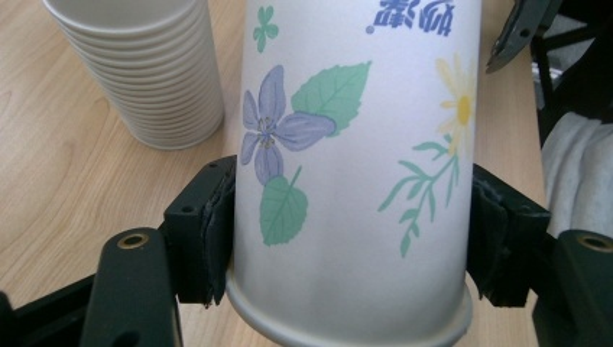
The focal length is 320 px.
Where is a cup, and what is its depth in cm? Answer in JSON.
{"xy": [347, 180], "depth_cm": 6.2}
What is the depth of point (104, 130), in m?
0.225
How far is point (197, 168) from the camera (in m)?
0.221
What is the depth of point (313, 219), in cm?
6.5
